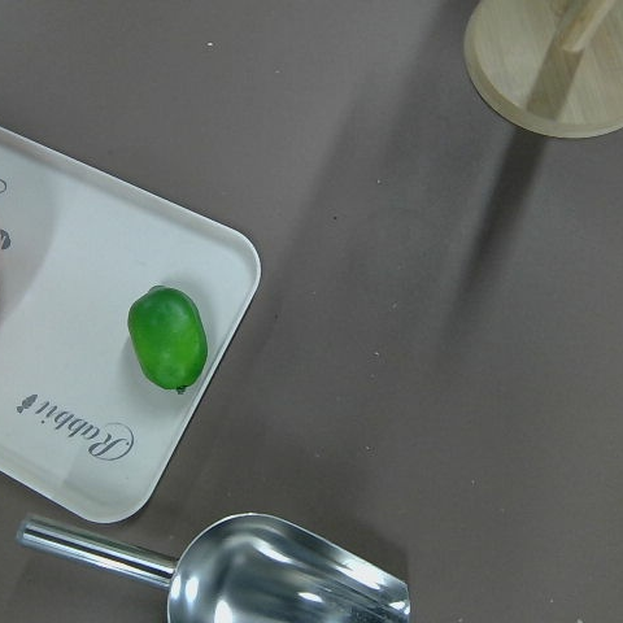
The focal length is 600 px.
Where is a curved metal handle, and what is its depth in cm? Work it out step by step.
Pixel: (38, 532)
Opposite edges: (20, 527), (171, 574)
Span in the image = sqrt((171 - 20)^2 + (574 - 527)^2) = 158 px
Real span ≈ 9.0 cm
Depth = focal length * real span / span in the image = 600 * 9.0 / 158 = 34.2 cm
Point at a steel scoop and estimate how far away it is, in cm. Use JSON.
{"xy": [255, 567], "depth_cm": 36.5}
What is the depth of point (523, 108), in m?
0.443
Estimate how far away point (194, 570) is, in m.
0.351
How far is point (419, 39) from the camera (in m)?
0.477
